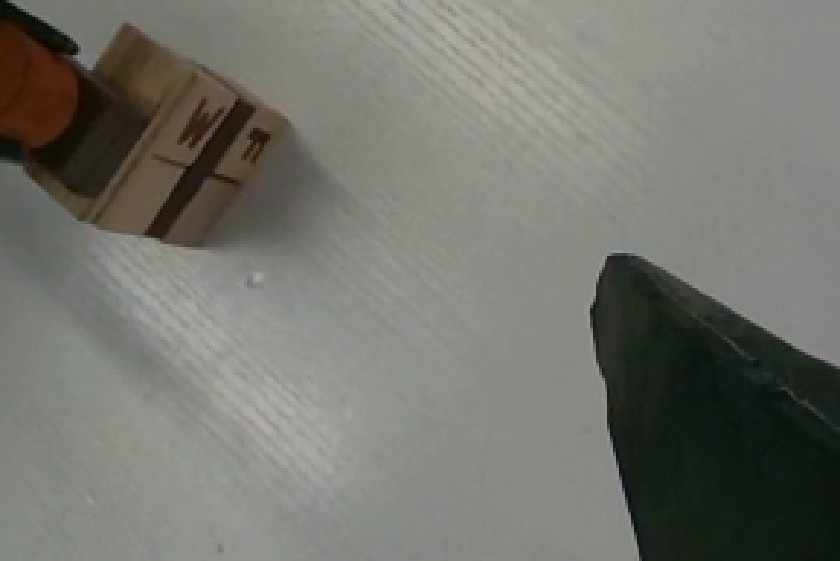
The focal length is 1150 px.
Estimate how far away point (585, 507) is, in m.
0.378
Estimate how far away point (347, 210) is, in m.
0.425
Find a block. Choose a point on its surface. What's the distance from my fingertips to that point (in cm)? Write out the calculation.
Where the fingertips would meet: at (264, 275), depth ≈ 14.9 cm
Block: at (207, 138), depth ≈ 39.7 cm
Forward = object depth - fingertip depth = 39.7 - 14.9 = 24.8 cm
Right of the fingertips ≈ -2.8 cm
Down from the fingertips ≈ -1.7 cm
Distance = sqrt(forward^2 + right^2 + down^2) = sqrt(24.8^2 + (-2.8)^2 + (-1.7)^2) = 25.0 cm
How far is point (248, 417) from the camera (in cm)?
42.5
